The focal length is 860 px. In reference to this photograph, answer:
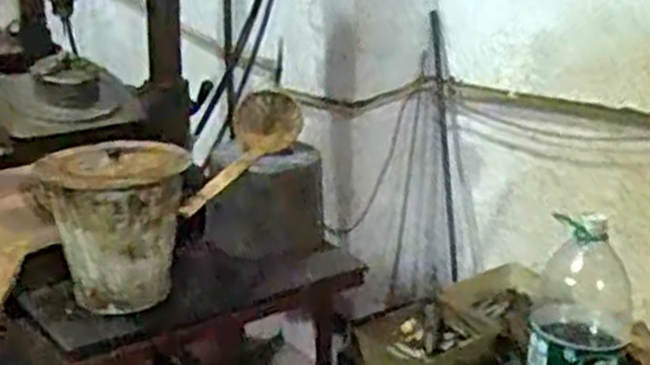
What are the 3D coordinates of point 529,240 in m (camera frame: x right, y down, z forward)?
(0.510, 0.144, 2.170)

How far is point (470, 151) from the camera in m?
2.213

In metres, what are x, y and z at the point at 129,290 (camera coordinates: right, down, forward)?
(-0.339, 0.186, 1.508)

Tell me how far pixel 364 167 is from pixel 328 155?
0.343ft

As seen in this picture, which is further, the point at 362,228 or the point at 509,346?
the point at 362,228

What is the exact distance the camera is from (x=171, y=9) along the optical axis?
217.2cm

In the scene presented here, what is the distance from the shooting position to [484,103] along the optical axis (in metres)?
2.182

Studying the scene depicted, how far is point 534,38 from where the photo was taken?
212.6cm

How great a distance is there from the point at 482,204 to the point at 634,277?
46.3cm

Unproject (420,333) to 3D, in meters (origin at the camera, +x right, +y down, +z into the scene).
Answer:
(0.197, 0.308, 1.790)

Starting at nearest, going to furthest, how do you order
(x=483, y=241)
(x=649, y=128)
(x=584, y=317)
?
(x=584, y=317), (x=649, y=128), (x=483, y=241)

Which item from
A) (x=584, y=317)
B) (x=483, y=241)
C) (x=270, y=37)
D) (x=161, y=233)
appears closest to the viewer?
(x=161, y=233)

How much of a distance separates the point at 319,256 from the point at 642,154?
2.371ft

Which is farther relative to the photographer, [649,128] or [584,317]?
[649,128]

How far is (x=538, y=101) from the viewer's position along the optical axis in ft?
6.711

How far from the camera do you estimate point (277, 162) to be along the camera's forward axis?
172.2cm

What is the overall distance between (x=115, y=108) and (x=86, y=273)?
378mm

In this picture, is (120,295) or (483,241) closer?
(120,295)

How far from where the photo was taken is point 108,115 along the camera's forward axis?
1.696 meters

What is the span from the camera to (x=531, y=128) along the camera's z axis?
6.821 ft

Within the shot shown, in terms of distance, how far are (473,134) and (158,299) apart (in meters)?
1.013

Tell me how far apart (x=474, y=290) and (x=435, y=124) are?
0.516 meters

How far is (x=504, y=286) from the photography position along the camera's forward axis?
192.2 cm
